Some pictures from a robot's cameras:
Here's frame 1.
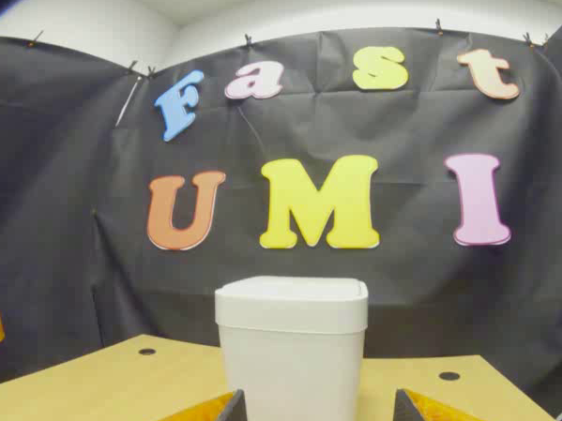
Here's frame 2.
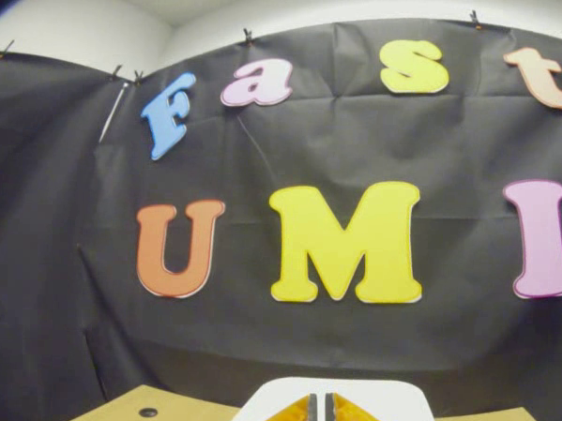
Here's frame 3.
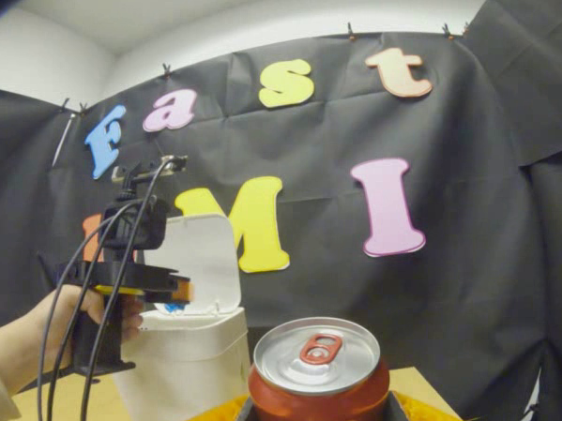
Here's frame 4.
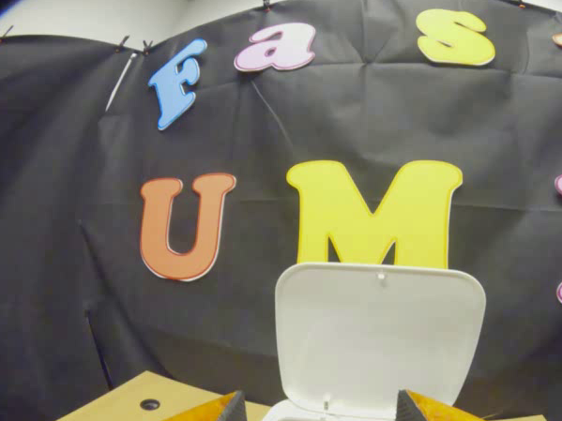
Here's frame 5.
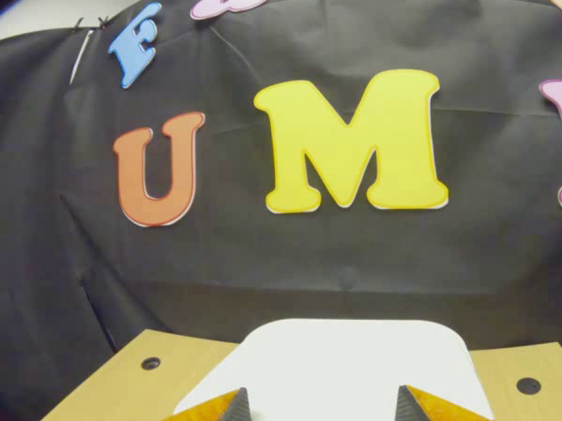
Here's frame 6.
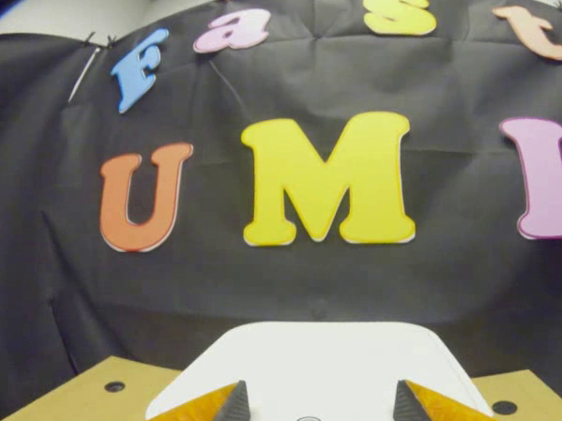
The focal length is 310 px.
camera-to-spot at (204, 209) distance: 0.66 m
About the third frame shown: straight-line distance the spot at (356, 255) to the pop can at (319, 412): 0.69 m
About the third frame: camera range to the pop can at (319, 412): 0.09 m
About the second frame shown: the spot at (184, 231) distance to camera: 0.82 m
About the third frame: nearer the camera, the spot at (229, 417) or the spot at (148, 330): the spot at (229, 417)
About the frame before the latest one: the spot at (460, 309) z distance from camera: 0.47 m
